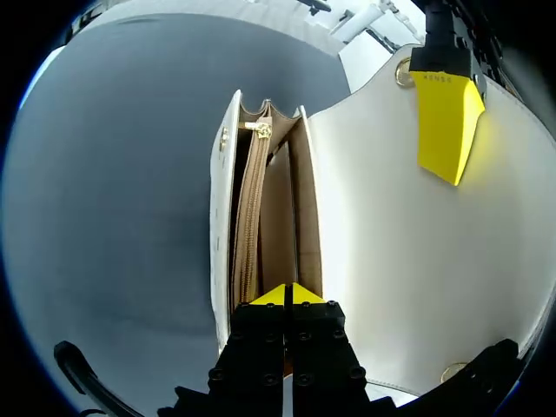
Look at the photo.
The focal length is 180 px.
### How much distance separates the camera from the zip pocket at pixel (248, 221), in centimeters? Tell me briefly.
In this image, the depth of the zip pocket at pixel (248, 221) is roughly 10.0 cm.

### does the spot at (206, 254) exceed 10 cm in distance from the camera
Yes

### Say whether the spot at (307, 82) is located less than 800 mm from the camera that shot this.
Yes

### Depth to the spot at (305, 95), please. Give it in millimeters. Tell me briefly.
The z-distance from the camera to the spot at (305, 95) is 307 mm.

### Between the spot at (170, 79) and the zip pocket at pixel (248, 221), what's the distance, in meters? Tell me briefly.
From the spot at (170, 79) to the zip pocket at pixel (248, 221) it is 0.282 m.

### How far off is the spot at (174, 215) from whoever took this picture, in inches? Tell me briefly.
The spot at (174, 215) has a depth from the camera of 7.1 in.

